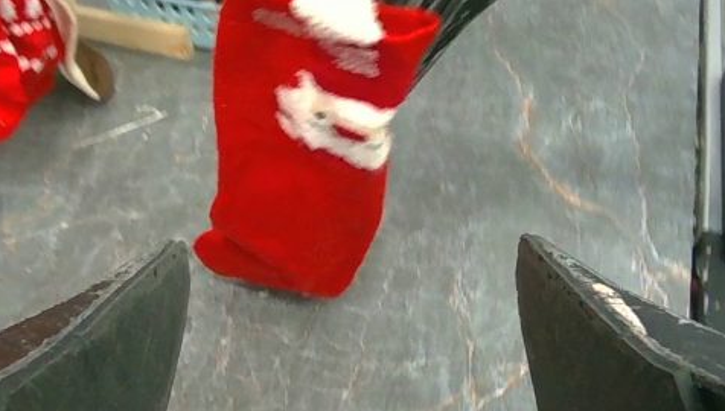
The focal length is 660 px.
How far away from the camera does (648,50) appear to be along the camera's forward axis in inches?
20.69

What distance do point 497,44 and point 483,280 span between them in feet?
0.79

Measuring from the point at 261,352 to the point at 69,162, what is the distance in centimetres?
21.2

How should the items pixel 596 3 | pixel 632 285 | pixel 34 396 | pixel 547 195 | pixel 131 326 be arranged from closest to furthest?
pixel 34 396 < pixel 131 326 < pixel 632 285 < pixel 547 195 < pixel 596 3

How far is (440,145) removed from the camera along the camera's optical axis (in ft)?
1.50

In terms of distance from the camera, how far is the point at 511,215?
16.22 inches

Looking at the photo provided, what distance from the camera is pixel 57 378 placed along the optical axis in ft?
0.28

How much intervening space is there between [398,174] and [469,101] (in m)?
0.10

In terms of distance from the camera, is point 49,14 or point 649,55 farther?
point 649,55

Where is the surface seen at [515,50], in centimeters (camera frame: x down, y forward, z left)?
(-12.6, 53.1, -12.5)

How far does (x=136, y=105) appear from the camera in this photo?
0.50m

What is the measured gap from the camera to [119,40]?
0.55 m

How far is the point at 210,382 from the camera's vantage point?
341mm

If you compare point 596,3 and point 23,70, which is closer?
point 23,70

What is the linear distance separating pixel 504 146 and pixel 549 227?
0.08m

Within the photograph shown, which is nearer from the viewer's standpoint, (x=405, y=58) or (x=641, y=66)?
(x=405, y=58)

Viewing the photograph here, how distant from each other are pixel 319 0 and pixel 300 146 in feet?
0.20

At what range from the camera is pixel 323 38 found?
188 mm

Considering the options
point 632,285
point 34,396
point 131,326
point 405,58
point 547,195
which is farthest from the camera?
point 547,195

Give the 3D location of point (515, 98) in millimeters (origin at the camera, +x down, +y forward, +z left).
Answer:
(-81, 489, -114)

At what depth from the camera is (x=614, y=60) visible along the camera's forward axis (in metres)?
0.52

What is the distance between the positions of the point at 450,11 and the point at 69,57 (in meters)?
0.35

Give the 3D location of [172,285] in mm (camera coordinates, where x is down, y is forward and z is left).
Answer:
(16, 136, 39)
